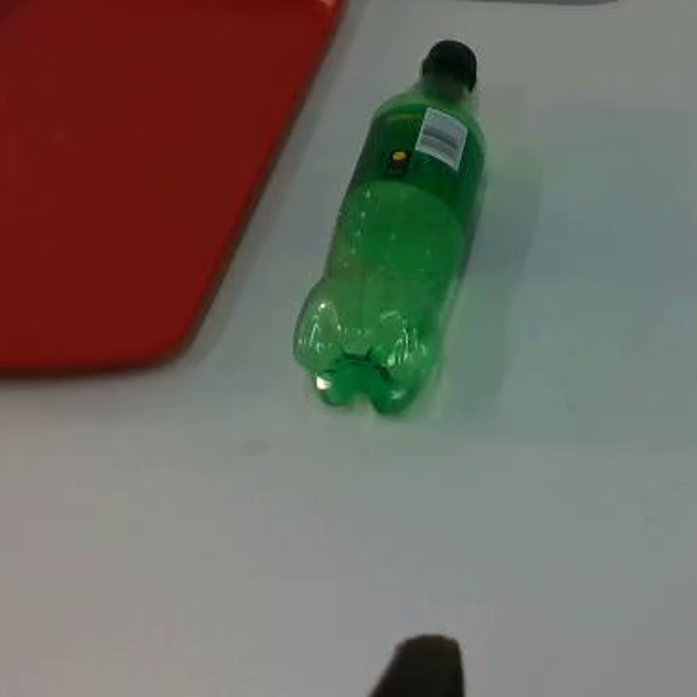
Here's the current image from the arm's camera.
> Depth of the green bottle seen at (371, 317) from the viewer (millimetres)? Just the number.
483
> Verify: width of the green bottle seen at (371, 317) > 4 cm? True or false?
True.
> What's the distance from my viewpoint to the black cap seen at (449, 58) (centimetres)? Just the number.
62.3
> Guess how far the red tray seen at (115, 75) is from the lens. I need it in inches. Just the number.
27.0
